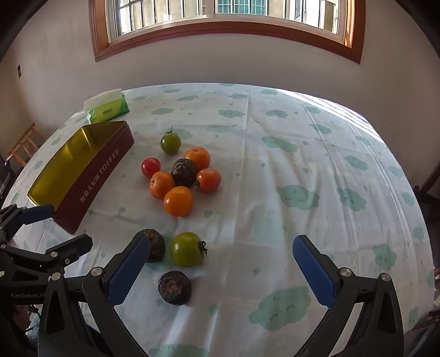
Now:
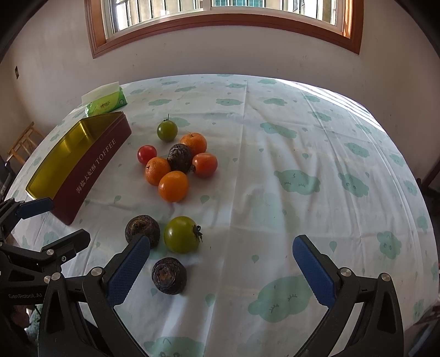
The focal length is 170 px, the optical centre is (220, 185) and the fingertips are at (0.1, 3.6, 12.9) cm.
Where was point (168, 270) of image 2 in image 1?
[175, 283]
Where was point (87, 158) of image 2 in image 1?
[90, 167]
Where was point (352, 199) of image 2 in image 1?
[349, 213]
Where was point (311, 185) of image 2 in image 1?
[311, 200]
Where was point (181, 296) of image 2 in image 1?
[185, 307]
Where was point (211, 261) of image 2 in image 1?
[215, 274]
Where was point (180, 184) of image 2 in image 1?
[185, 199]
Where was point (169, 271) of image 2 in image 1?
[175, 284]
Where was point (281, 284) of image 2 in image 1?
[280, 295]
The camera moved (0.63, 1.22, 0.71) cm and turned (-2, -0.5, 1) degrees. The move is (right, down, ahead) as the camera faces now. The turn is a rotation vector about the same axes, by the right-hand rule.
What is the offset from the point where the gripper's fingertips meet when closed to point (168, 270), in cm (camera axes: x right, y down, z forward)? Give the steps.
Match in image 1: (175, 283)
Lens distortion: large, but it has little effect on this depth
Without the rotation = (175, 283) rotated by (2, 0.5, -1) degrees = (179, 276)
Disparity in x = 179 - 168 = 11 px
Pixels from centre = 179 - 220 = -41 px
Depth = (focal length * move right - pixels from centre * move ahead) / disparity = (170 * 0.63 - (-41) * 0.71) / 11 = (107.1 - (-29.11)) / 11 = 136.21 / 11 = 12.4 cm
Right of the camera: about -4.3 cm
Down from the camera: about 7.1 cm
Offset = (right, down, depth) - fingertips = (-4.3, 7.1, 12.4) - (0.1, 3.6, 12.9) = (-4.4, 3.5, -0.5) cm
Between the fingers? no
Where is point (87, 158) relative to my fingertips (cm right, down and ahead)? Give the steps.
Match in image 1: (90, 167)
Lens distortion: too large to triangulate
Depth: about 20.4 cm
Right of the camera: about -21.1 cm
Down from the camera: about -4.4 cm
Offset = (right, down, depth) - fingertips = (-21.1, -4.4, 20.4) - (0.1, 3.6, 12.9) = (-21.2, -8.0, 7.5) cm
Between the fingers? no
